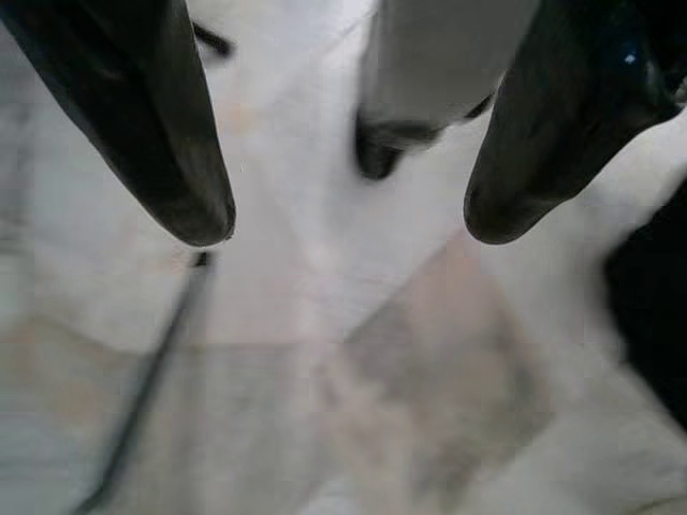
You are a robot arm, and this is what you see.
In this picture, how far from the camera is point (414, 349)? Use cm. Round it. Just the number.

60

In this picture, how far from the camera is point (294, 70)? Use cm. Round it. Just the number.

59

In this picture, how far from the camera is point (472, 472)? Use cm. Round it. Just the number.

60

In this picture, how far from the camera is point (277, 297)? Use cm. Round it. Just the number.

60

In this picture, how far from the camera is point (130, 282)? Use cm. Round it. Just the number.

61

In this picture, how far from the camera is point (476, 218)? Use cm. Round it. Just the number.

10

